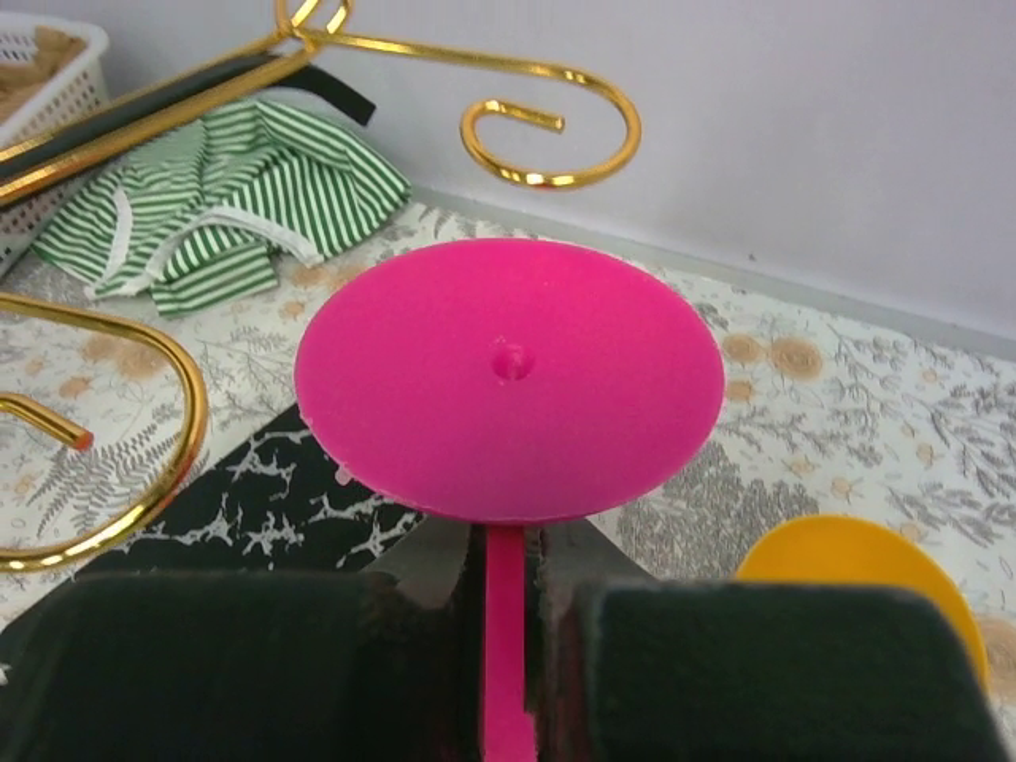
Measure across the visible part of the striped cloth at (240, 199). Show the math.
Actual size ≈ 26.8 cm
Opposite edges: (82, 278), (359, 140)
Size in pixels = √((359 - 82)² + (278 - 140)²) = 309 px
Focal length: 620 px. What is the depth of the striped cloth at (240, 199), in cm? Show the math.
Depth = focal length · actual size / size in pixels = 620 · 26.8 / 309 = 53.8 cm
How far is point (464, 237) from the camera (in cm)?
54.8
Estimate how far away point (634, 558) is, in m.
0.39
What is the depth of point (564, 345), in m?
0.11
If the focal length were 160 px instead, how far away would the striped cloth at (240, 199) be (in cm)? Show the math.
Depth = focal length · actual size / size in pixels = 160 · 26.8 / 309 = 13.9 cm
